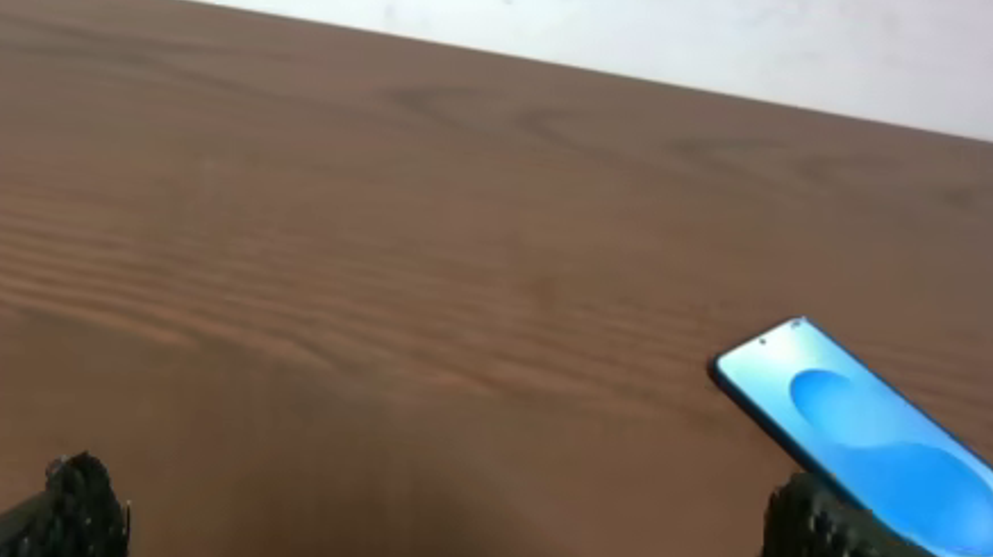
The phone located at (841, 421) sits on which side of the fingers, left or right?
right

Can you tell how far the phone located at (841, 421) is from the camera?
0.337 metres

